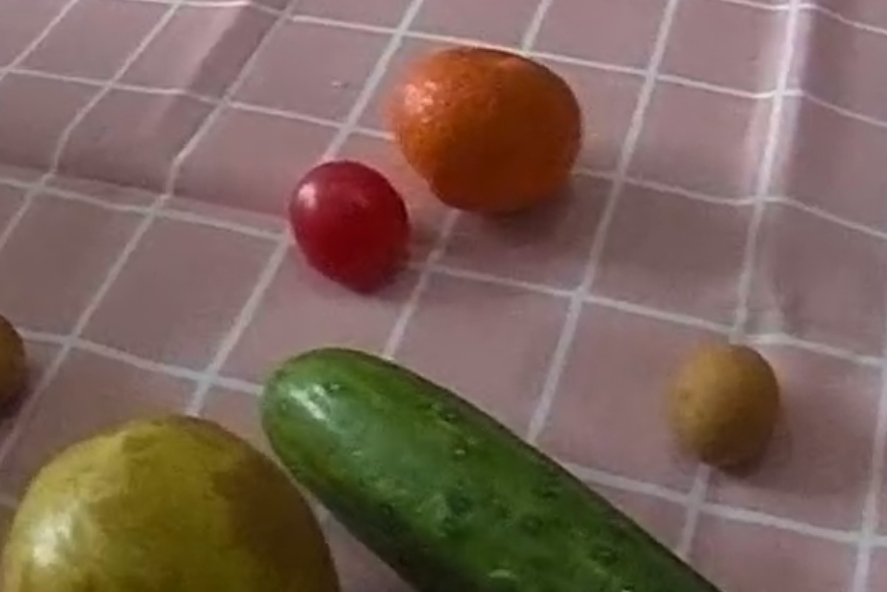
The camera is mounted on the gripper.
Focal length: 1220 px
Pulling a string tight with the cucumber as the anchor and the red tomato at x=351, y=226 as the far end, which way does it stretch in the image, left or right? Return JSON. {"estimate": "left"}
Would a block dropped immediately to the image-right of the red tomato at x=351, y=226 crowd the space between the red tomato at x=351, y=226 and the cucumber? Return JSON. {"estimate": "yes"}
Suppose a haze effect is added that grows stronger toward the top of the picture; which of the cucumber or the red tomato at x=351, y=226 looks hazier? Return JSON. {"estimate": "the red tomato"}
